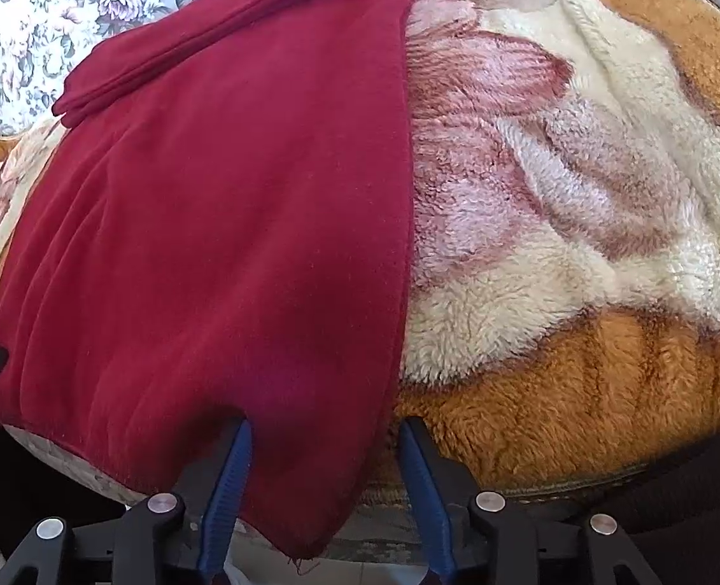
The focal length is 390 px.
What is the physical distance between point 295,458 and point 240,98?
175 mm

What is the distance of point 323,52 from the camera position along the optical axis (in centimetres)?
17.8

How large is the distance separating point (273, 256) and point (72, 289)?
0.422 ft

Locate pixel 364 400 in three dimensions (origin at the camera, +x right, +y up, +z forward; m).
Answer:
(0.002, -0.030, 0.107)

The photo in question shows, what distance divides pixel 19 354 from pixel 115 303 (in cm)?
10.7

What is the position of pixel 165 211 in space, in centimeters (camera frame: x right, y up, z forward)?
(-8.7, 3.8, 16.0)

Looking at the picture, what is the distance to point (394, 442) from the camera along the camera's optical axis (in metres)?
0.109

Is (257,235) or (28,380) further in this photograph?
(28,380)

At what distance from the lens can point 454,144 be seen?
0.132m

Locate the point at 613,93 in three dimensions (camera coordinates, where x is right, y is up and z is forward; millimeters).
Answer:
(108, 85, 125)

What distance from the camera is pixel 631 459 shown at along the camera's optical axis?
87 millimetres

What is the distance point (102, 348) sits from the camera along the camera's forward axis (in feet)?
0.493

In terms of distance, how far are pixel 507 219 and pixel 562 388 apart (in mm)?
54

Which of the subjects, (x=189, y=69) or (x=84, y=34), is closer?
(x=189, y=69)

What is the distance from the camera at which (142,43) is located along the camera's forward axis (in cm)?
26.5

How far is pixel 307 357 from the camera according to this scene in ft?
0.372

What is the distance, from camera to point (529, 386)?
0.332 feet

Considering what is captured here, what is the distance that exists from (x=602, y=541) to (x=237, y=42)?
1.011 feet

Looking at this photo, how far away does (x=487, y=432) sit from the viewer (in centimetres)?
10.1

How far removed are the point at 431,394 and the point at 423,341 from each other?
0.016 m

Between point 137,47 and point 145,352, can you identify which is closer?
point 145,352

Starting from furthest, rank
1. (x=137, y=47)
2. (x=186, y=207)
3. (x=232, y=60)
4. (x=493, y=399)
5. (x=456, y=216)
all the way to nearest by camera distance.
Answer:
(x=137, y=47)
(x=232, y=60)
(x=186, y=207)
(x=456, y=216)
(x=493, y=399)

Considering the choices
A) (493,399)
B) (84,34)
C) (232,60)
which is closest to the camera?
(493,399)
